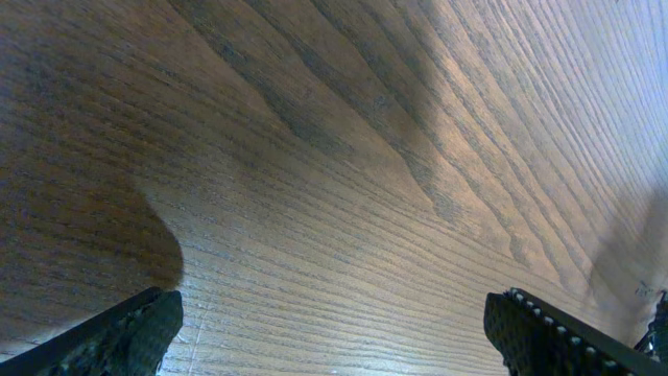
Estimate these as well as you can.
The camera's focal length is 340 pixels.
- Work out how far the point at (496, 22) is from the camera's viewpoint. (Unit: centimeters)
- 15.5 centimetres.
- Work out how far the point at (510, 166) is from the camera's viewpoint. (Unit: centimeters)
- 18.9 centimetres.
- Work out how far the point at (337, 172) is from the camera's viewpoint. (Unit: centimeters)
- 12.7 centimetres.
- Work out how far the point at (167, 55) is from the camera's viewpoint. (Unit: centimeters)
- 8.9 centimetres.
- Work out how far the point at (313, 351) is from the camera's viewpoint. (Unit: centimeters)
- 14.1 centimetres.
